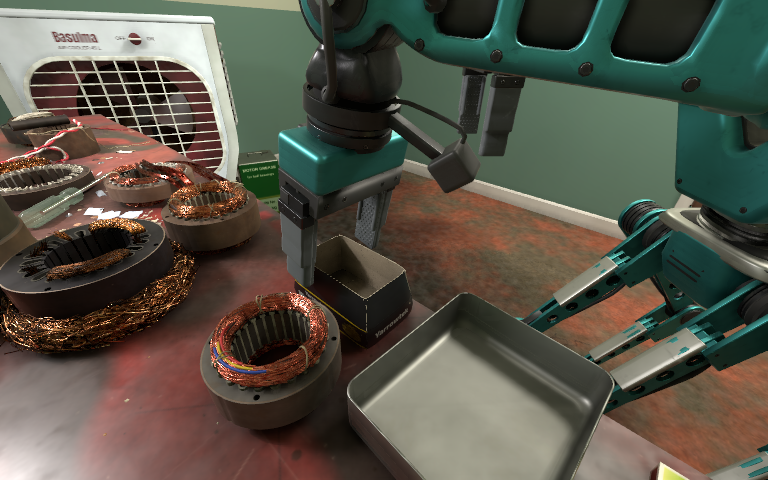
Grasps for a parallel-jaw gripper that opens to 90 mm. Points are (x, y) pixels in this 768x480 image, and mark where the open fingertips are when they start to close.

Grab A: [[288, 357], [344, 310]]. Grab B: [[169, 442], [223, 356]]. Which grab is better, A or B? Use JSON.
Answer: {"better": "A", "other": "finger_hits_object"}

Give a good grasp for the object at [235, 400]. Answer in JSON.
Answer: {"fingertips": [[294, 347], [347, 320]]}

